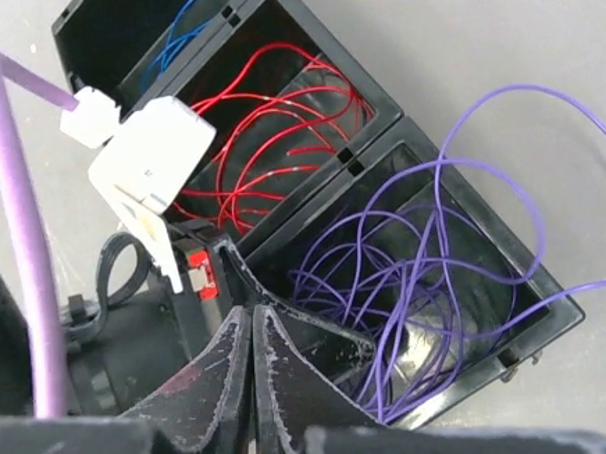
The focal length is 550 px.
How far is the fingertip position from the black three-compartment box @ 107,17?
About 32.6 cm
